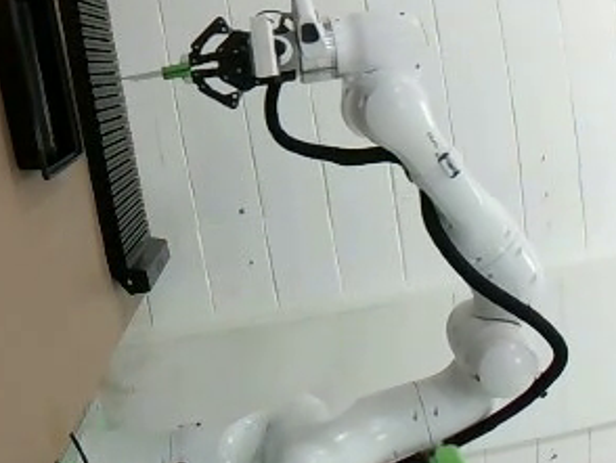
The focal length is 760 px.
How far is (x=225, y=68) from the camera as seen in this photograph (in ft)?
3.220

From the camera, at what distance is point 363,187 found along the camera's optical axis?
214.5 centimetres

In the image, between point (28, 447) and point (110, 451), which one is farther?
point (110, 451)

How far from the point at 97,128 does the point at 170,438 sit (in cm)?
48.0

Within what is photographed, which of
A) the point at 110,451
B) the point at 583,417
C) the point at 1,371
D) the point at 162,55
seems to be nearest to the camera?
the point at 1,371

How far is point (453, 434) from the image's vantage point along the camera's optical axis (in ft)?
3.554

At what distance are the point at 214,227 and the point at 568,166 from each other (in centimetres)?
106.4

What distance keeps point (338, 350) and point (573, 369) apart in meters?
0.743

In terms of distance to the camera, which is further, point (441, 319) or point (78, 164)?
point (441, 319)

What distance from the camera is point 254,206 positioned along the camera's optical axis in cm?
215.6

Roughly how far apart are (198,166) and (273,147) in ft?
0.726

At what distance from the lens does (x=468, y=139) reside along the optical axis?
84.78 inches

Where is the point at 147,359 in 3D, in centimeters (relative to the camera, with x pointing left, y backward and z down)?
(47.6, -220.8, 38.3)

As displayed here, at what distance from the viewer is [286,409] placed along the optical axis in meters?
1.159

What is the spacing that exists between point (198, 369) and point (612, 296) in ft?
4.203

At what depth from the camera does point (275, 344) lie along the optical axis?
2198 mm

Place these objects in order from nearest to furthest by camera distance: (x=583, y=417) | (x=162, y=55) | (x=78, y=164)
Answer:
(x=78, y=164) < (x=162, y=55) < (x=583, y=417)

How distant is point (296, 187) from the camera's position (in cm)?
214.5

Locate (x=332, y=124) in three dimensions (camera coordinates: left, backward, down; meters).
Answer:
(-0.070, -2.109, -0.299)

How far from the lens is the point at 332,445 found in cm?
105.4

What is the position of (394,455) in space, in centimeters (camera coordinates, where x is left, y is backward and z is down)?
(-13.1, -107.8, 32.8)

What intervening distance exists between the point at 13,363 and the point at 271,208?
5.202 feet

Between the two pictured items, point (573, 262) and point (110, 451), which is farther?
point (573, 262)
